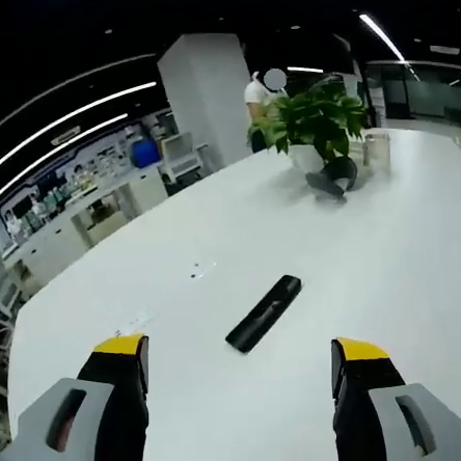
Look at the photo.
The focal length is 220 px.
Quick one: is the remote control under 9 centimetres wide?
yes
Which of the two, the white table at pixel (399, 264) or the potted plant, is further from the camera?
the potted plant
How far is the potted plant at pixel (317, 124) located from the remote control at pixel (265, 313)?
49.7 centimetres
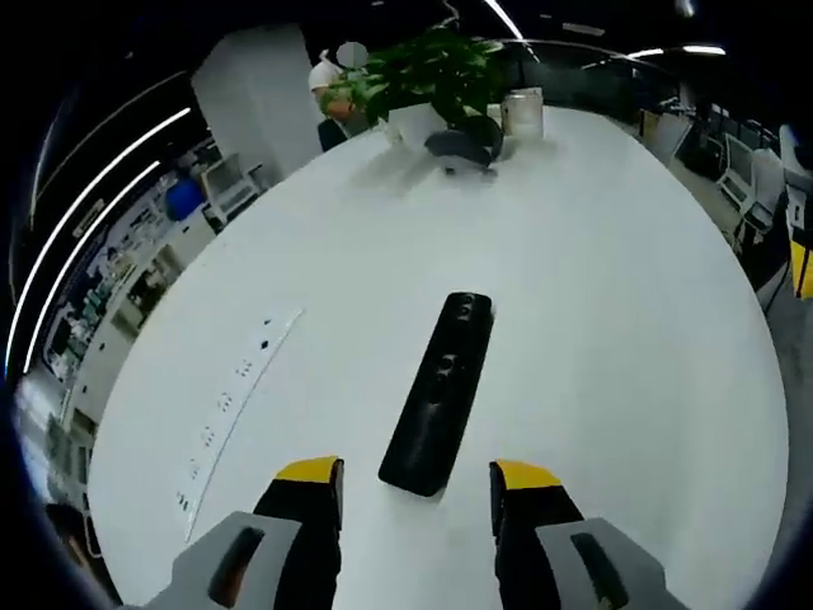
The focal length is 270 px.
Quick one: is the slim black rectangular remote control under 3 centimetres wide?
no
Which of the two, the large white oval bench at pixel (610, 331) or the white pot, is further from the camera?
the white pot
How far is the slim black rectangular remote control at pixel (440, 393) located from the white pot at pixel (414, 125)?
49.9 centimetres
